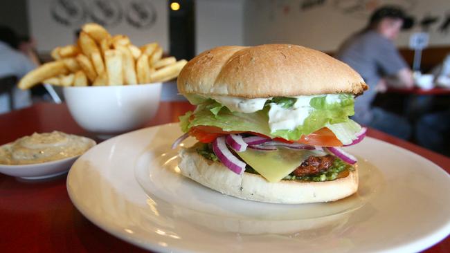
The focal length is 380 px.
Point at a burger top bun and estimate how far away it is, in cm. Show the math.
Position in the image: (268, 73)
Opposite edges: (181, 72), (363, 80)
Apparent span = √((363 - 181)² + (80 - 72)²) = 182 px
True span ≈ 11.3 cm
Distance from the camera = focal length · true span / apparent span = 380 · 11.3 / 182 = 23.6 cm
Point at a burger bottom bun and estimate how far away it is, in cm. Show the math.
Position in the image: (262, 185)
Opposite edges: (180, 169), (354, 192)
Apparent span = √((354 - 180)² + (192 - 169)²) = 176 px
True span ≈ 11.0 cm
Distance from the camera = focal length · true span / apparent span = 380 · 11.0 / 176 = 23.8 cm
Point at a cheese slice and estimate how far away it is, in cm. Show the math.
Position in the image: (276, 161)
Opposite edges: (245, 162), (325, 154)
Apparent span = √((325 - 245)² + (162 - 154)²) = 80 px
True span ≈ 5.1 cm
Distance from the camera = focal length · true span / apparent span = 380 · 5.1 / 80 = 24.2 cm
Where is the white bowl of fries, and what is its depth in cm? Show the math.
Position in the image: (108, 79)
Opposite edges: (25, 75), (176, 77)
Apparent span = √((176 - 25)² + (77 - 75)²) = 151 px
True span ≈ 13.8 cm
Distance from the camera = focal length · true span / apparent span = 380 · 13.8 / 151 = 34.7 cm
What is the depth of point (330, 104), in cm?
24.6
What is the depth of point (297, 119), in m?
0.234
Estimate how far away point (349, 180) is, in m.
0.245
